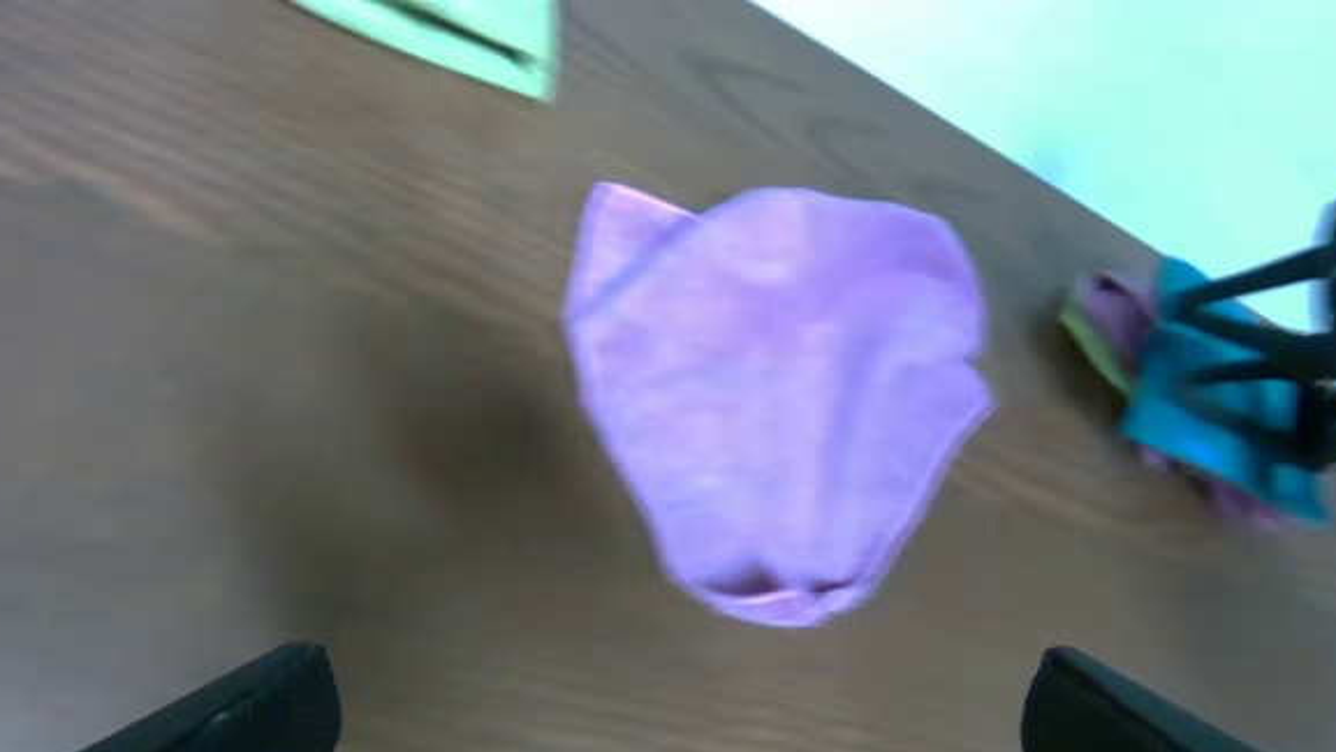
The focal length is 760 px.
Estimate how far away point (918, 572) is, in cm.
40.8
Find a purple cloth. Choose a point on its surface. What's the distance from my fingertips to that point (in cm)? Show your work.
Where the fingertips would meet: pixel (664, 683), depth ≈ 9.5 cm
Purple cloth: pixel (772, 315), depth ≈ 40.5 cm
Ahead = object depth - fingertip depth = 40.5 - 9.5 = 31.0 cm
Right of the fingertips ≈ 5.5 cm
Down from the fingertips ≈ -8.8 cm
Total distance = √(ahead² + right² + down²) = √(31.0² + 5.5² + (-8.8)²) = 32.7 cm
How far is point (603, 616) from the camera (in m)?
0.306
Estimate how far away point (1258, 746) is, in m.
0.511
